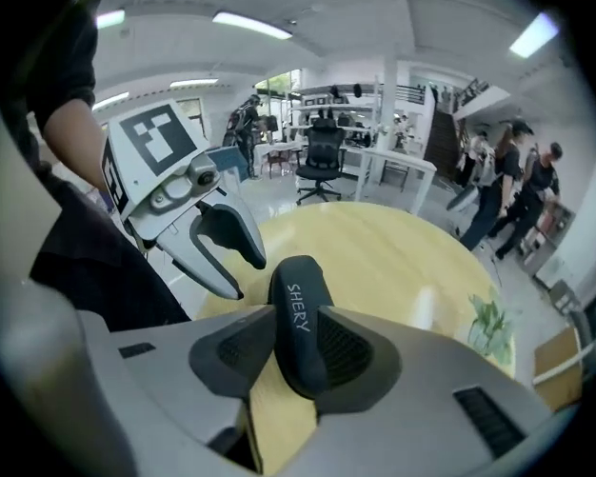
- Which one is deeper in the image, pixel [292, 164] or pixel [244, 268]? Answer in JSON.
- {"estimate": "pixel [292, 164]"}
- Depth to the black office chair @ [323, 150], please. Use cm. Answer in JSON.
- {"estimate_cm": 186.7}
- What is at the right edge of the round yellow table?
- a green leafy plant
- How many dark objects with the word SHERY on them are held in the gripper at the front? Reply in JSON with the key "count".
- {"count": 1}
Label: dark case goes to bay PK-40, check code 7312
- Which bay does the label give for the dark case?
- PK-40
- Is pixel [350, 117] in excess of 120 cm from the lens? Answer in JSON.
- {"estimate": true}
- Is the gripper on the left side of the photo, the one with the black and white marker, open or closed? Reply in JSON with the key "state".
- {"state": "open"}
